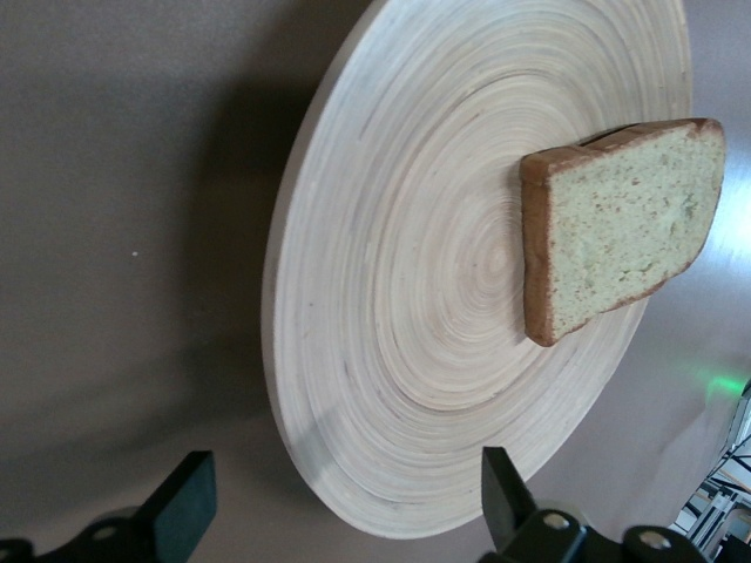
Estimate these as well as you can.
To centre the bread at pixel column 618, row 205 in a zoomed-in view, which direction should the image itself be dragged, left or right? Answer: left
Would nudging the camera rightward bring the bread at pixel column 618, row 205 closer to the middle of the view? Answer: yes
